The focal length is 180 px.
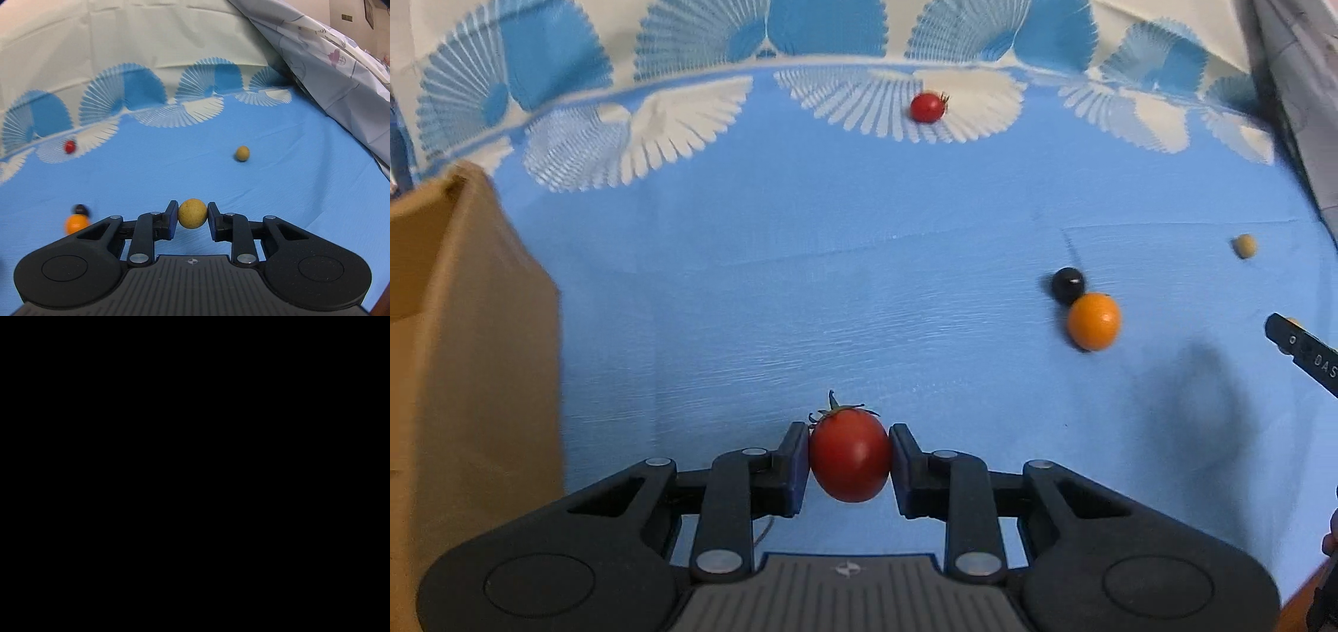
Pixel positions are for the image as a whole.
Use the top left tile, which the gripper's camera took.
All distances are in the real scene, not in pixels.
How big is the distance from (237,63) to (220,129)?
0.330m

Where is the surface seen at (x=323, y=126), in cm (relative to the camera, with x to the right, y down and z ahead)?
(36.0, -10.3, 40.5)

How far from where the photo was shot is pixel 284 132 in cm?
38.3

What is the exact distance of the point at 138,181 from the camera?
286 millimetres

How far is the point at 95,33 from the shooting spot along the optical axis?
1.189 feet

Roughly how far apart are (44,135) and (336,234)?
27.57 inches

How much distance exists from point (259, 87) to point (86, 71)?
0.609m

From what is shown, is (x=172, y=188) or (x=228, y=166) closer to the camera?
(x=172, y=188)

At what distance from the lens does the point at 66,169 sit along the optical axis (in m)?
0.316

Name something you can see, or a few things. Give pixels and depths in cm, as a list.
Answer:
- tan round fruit (192,213): 12.3 cm

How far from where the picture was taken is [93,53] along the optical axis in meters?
0.386

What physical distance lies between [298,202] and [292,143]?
0.546 feet

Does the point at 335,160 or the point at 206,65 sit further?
the point at 206,65

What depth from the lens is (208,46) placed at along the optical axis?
0.505 metres

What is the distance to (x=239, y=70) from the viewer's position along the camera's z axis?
0.581 m

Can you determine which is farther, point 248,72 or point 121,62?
point 248,72

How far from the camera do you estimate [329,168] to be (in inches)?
10.85

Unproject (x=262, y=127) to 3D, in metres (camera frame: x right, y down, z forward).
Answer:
(0.164, -0.083, 0.403)
